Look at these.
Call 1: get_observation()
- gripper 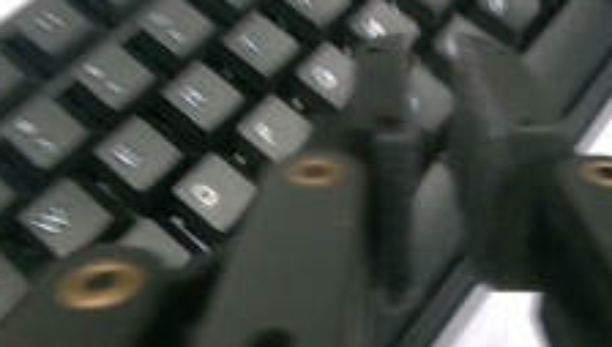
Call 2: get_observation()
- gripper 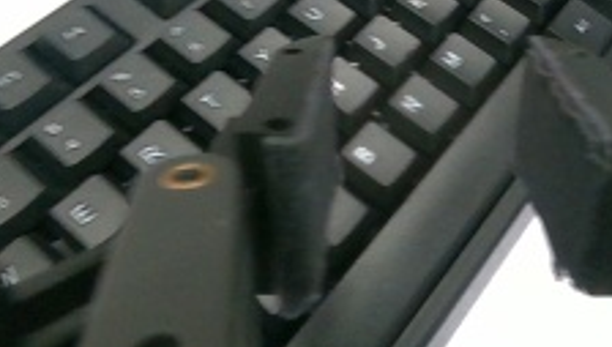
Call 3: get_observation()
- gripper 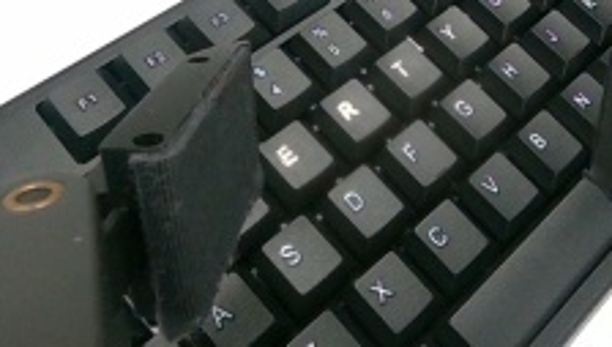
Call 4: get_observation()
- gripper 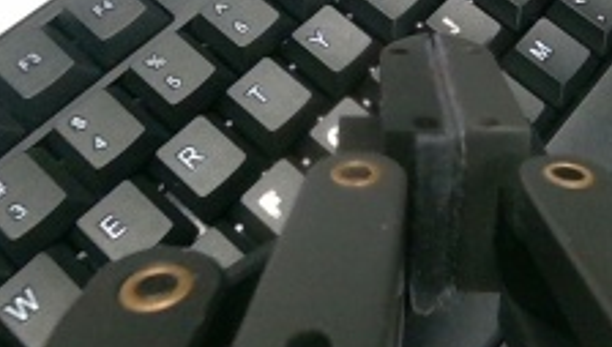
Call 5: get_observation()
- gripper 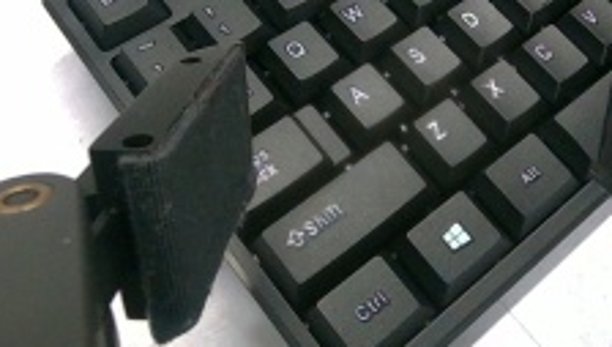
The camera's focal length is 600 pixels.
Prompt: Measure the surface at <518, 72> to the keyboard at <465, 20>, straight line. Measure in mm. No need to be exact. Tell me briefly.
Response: Straight line: 19 millimetres.

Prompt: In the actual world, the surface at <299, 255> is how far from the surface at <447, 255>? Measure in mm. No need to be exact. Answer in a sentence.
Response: I'd say 31 millimetres.

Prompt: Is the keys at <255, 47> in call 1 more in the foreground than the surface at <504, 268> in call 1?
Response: No

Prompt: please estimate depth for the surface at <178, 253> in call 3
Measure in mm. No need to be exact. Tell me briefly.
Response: Depth: 83 millimetres.

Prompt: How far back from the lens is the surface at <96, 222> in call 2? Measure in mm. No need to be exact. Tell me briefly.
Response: Roughly 134 millimetres from the viewpoint.

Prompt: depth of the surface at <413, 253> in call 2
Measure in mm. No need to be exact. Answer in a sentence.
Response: It's roughly 133 millimetres from the lens.

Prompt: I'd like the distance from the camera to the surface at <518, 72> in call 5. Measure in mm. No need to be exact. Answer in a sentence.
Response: It's 148 millimetres away.

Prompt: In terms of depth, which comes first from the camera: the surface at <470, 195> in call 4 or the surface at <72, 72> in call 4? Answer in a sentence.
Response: The surface at <470, 195> in call 4 is closest.

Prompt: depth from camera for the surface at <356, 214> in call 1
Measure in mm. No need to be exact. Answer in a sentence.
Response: It's about 69 millimetres away.

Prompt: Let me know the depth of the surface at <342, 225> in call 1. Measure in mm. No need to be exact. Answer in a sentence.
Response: The surface at <342, 225> in call 1 sits about 66 millimetres away.

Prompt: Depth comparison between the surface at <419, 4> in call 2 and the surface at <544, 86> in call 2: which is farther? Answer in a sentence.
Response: The surface at <419, 4> in call 2 lies farther out.

